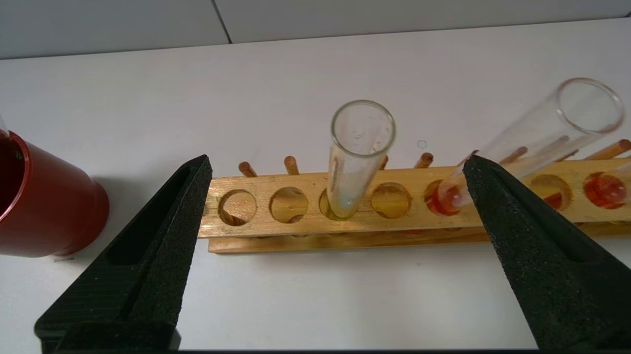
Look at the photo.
What is the depth value of pixel (536, 96)? 30.9 cm
Pixel (260, 170) and pixel (322, 184): which is further from the camera? pixel (260, 170)
Is it pixel (194, 18) or pixel (54, 330) that's closer to the camera? pixel (54, 330)
Report the depth value at pixel (231, 173). 29.9 cm
Depth estimate for pixel (583, 111), please. 9.9 cm
Report the point-to-point distance between pixel (536, 96) and pixel (583, 111). 25.4 cm
